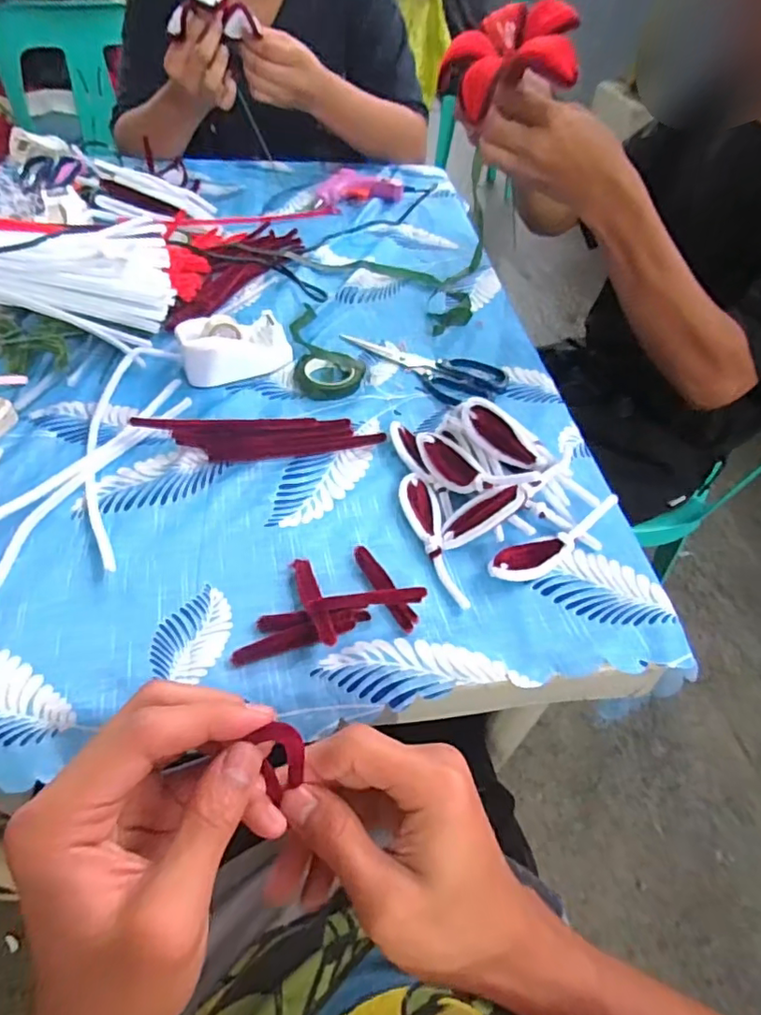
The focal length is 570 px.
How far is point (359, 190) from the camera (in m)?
0.81
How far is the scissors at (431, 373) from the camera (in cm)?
57.1
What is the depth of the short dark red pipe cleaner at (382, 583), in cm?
38.9
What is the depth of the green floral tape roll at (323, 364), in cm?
57.1
